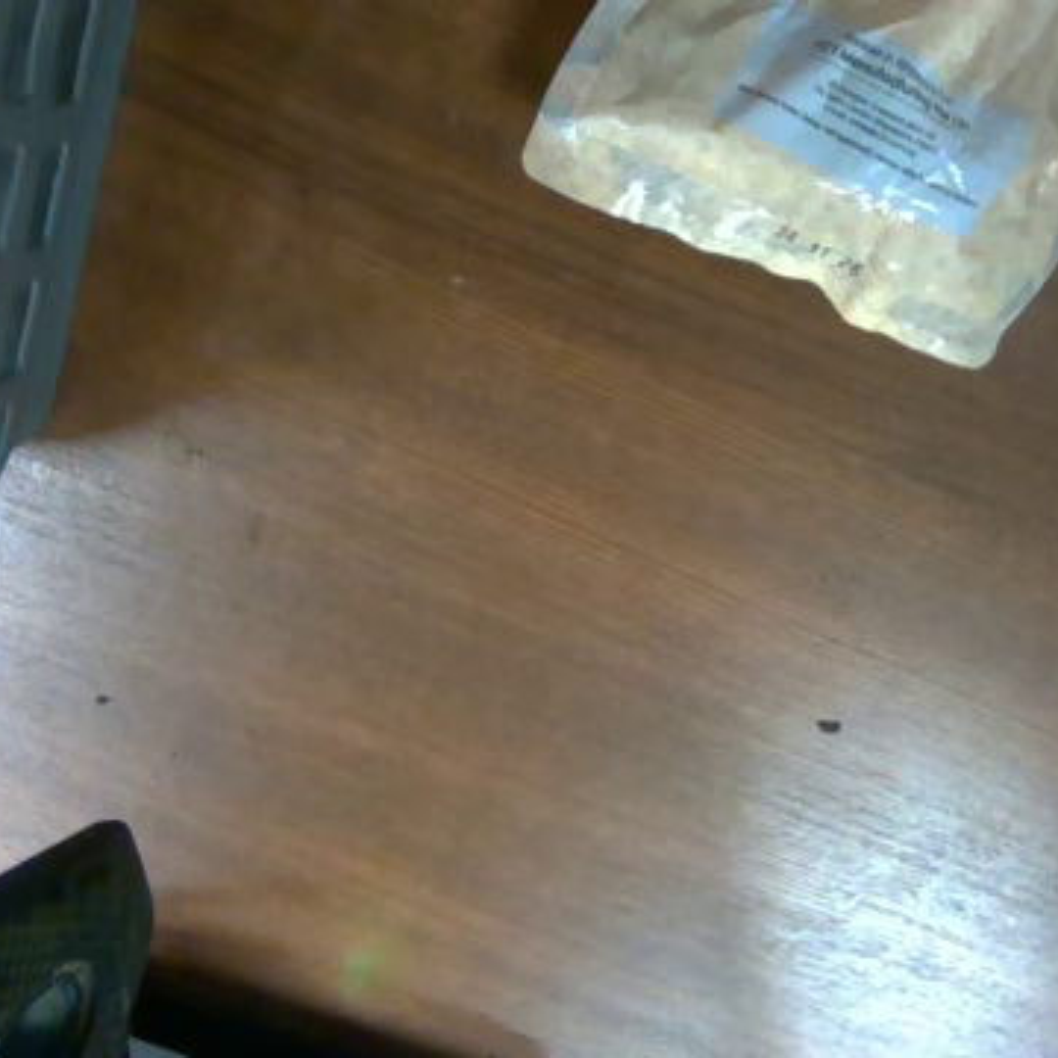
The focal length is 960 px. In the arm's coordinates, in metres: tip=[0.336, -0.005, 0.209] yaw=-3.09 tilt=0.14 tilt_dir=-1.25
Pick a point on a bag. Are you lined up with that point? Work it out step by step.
Bag: pixel (839, 136)
Where the gripper would land: (648, 417)
Error right in the picture ≈ 0.046 m
Error up in the picture ≈ 0.080 m
Picture right, in the arm's axes = (cos(yaw), sin(yaw)) = (cos(-3.09), sin(-3.09)) = (-0.999, -0.052)
Picture up, in the arm's axes = (-sin(yaw), cos(yaw)) = (0.052, -0.999)
Move = error right * picture right + error up * picture up = 0.046 * (-0.999, -0.052) + 0.080 * (0.052, -0.999) = (-0.042, -0.082) m
New position = tip + move = (0.336, -0.005) + (-0.042, -0.082) = (0.294, -0.087) m
Length of the move = sqrt((-0.042)^2 + (-0.082)^2) = 0.092 m
Lined up (within 0.02 m)? 0.092 >= 0.02, so no
